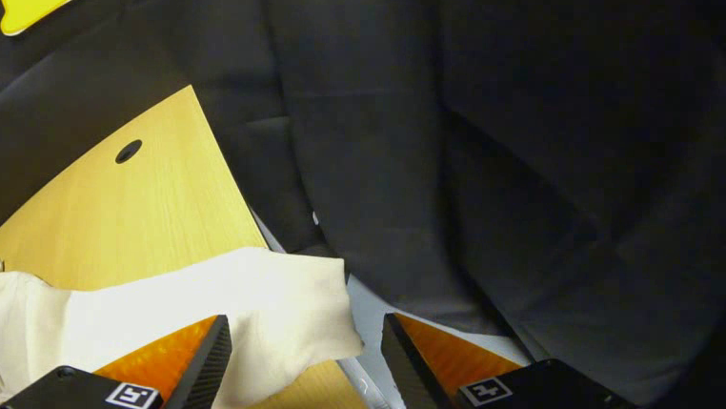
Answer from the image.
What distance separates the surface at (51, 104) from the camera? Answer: 28.1 centimetres from the camera.
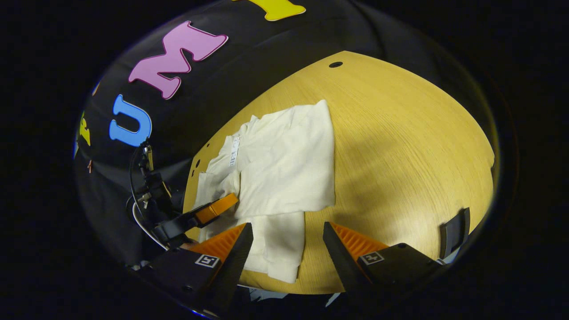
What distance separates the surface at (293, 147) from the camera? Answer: 26.9 centimetres from the camera.
